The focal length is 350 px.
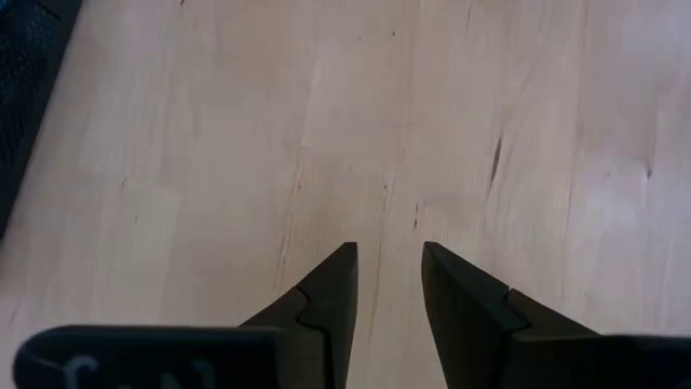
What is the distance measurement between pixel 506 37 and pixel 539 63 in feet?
0.075

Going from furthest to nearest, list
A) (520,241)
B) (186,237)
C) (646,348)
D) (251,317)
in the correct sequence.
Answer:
1. (520,241)
2. (186,237)
3. (251,317)
4. (646,348)

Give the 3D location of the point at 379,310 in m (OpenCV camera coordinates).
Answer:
(0.014, 0.052, 0.164)

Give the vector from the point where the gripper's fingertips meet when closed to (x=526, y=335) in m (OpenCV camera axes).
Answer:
(0.019, 0.003, -0.053)

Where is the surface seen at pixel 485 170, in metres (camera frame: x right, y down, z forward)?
(0.070, -0.015, 0.178)

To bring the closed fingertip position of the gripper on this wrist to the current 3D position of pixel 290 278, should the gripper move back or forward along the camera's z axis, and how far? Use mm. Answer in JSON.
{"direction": "forward", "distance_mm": 50}

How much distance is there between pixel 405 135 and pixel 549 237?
0.300ft

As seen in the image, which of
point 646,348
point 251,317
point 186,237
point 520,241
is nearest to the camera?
point 646,348

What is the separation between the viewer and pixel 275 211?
161 mm

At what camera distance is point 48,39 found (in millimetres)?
149

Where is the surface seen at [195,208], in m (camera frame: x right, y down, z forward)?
(-0.069, 0.004, 0.157)

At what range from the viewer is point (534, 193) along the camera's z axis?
0.181 m

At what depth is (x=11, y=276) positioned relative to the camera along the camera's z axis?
0.470 ft

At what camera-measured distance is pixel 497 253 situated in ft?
0.574

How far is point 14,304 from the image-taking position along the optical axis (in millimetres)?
143

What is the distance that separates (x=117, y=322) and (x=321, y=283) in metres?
0.121

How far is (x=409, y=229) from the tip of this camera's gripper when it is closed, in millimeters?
63

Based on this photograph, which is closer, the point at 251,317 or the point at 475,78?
the point at 251,317

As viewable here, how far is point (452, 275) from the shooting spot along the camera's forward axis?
82mm

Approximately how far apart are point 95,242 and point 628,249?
0.861ft

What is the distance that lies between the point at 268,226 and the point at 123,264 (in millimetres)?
63

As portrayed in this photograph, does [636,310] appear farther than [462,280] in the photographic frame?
Yes

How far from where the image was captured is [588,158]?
0.188m

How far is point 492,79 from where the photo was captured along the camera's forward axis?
18.4 centimetres

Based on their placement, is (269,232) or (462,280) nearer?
(462,280)

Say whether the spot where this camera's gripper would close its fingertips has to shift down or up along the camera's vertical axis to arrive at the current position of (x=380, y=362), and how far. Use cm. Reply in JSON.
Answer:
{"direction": "down", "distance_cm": 5.7}

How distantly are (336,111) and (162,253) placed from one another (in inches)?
4.02
